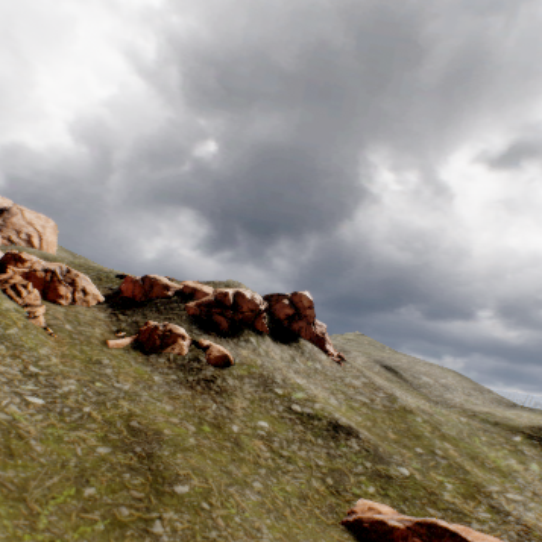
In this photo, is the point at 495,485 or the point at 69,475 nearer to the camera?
the point at 69,475

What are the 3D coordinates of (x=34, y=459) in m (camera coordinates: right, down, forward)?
(-16.33, 13.19, 32.84)

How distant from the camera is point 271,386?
54.6m

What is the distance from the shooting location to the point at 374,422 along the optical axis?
5528cm

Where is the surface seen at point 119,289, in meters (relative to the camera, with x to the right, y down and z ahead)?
(-22.54, 3.22, 72.96)

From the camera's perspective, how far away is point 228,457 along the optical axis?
4014 cm

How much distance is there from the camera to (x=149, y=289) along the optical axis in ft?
227

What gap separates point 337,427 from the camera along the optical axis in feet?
164

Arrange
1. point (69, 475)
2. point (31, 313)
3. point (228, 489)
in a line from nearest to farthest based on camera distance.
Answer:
1. point (69, 475)
2. point (228, 489)
3. point (31, 313)

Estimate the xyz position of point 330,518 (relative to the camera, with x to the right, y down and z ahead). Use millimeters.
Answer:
(4739, 19849, 36856)

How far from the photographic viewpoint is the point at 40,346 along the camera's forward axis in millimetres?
48016

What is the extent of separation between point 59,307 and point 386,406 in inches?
1685

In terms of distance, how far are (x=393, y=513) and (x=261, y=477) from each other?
11206 millimetres

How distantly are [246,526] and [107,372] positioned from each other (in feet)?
77.0

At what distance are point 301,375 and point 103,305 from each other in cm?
2871

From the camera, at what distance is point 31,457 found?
108 feet

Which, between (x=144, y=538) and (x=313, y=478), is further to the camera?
(x=313, y=478)

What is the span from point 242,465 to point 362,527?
35.5 feet

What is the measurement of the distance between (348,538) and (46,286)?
152 ft

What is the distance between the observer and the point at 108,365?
50.5 m

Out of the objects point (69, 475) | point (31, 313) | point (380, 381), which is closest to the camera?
point (69, 475)

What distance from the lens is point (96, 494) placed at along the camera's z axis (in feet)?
103
